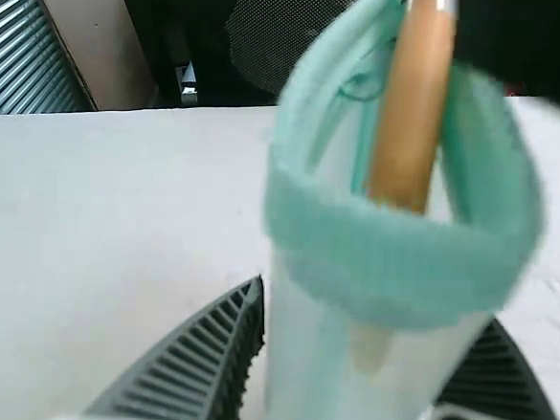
(1) Estimate the camera's range to the surface at x=523, y=379. Tell me briefly.
Solution: 82 millimetres.
(2) Nearer to camera: the surface at x=173, y=397, or the surface at x=538, y=353? Tell me briefly.
Solution: Looks like the surface at x=173, y=397.
(3) For this photo, is the surface at x=291, y=13 or the surface at x=531, y=127 closer to the camera? Tell me briefly.
Solution: It's the surface at x=531, y=127.
